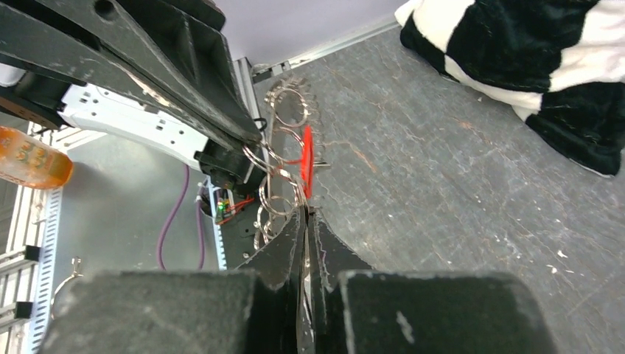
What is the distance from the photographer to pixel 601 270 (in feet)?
1.319

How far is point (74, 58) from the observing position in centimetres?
13.6

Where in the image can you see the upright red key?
(307, 158)

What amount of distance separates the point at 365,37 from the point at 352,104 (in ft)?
0.569

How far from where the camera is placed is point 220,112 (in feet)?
0.475

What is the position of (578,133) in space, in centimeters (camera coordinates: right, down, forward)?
(38.6, -6.5, 45.6)

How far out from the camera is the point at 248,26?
651mm

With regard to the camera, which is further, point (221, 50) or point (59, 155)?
point (59, 155)

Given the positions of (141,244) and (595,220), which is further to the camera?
(141,244)

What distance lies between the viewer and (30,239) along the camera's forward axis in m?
0.648

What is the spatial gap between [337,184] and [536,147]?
1.014 feet

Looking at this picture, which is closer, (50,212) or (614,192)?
(614,192)

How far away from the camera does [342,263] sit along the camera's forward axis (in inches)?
3.29

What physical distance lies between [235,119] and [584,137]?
527mm

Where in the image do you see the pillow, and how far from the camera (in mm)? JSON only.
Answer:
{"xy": [531, 52], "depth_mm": 407}

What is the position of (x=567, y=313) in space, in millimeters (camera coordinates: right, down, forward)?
(319, 168, 392)

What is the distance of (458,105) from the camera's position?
0.543m

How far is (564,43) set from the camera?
0.388 meters

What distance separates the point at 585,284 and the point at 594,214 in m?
0.097
